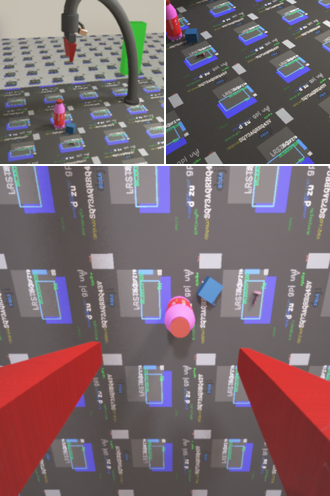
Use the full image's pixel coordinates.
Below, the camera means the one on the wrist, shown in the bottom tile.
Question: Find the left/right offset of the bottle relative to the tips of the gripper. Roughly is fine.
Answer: Right: 3 millimetres

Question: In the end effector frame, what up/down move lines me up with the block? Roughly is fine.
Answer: Up: 1 millimetre

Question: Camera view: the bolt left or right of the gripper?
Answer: Right

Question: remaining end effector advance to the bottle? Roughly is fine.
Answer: 208 millimetres

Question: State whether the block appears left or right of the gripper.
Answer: Right

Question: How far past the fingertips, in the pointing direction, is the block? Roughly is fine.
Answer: 303 millimetres

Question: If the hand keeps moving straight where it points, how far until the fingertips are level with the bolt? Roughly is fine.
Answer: 335 millimetres

